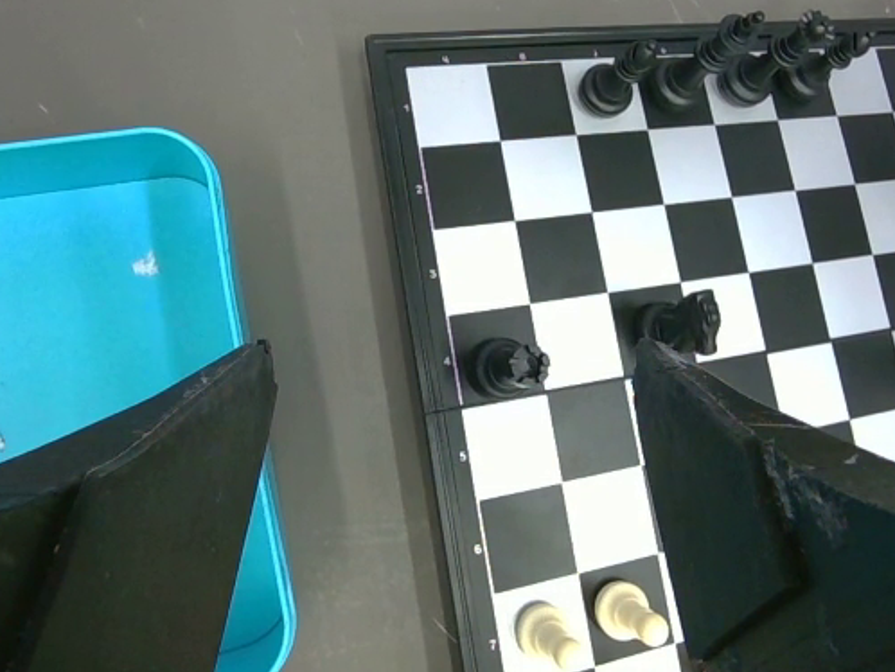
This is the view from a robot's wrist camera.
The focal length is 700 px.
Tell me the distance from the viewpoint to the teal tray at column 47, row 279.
26.6 cm

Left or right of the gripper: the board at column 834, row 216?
Right

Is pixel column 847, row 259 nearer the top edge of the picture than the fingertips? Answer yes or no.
Yes

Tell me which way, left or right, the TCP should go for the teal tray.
Left

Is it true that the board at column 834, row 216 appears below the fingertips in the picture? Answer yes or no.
No

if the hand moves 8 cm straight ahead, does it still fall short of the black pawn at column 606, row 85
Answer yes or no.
Yes

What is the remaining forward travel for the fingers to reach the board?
15.5 cm

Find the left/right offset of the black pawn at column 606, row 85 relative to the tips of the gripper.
Right: 6.7 cm

